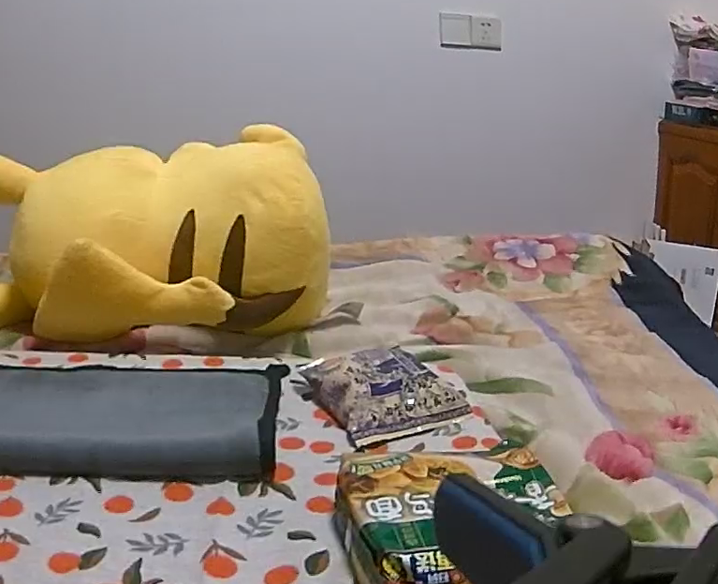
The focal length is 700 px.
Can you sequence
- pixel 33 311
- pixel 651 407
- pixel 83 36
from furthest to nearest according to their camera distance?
pixel 83 36, pixel 33 311, pixel 651 407

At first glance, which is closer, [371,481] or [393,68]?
[371,481]

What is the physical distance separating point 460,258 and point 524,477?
2.310 feet

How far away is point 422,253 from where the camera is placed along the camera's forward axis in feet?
3.681

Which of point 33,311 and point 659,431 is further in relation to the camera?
point 33,311

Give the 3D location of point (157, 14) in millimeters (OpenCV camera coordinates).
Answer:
(-505, -743, 1684)

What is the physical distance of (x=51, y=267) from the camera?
726mm

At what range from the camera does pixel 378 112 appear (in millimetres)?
1825

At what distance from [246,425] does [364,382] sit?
0.410 feet

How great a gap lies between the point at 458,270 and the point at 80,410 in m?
0.685

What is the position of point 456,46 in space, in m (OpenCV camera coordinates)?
(0.284, -0.658, 1.795)

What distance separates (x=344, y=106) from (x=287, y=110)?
0.500ft

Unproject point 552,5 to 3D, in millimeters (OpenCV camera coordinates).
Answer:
(574, -791, 1785)

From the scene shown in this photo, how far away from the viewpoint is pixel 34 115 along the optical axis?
1.715m

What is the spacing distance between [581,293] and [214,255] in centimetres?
55.6

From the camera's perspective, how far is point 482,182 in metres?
1.907

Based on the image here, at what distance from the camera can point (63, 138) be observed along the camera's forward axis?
5.723 ft

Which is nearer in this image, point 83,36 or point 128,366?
point 128,366

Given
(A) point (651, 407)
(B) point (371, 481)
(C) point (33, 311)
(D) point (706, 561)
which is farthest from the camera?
(C) point (33, 311)

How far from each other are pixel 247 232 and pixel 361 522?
44.2 cm

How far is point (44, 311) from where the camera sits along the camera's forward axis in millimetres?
709

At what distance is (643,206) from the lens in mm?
1971

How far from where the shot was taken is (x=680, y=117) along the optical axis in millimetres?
1794
